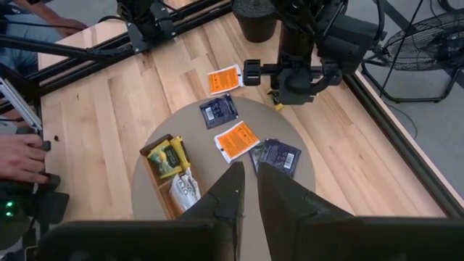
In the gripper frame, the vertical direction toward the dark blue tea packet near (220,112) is down.
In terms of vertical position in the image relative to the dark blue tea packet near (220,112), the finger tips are further down.
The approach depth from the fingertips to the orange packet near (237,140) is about 0.368 m.
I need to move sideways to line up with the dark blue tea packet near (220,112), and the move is 0.034 m to the left.
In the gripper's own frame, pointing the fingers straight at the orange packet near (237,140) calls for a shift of 0.005 m to the right and 0.137 m down.
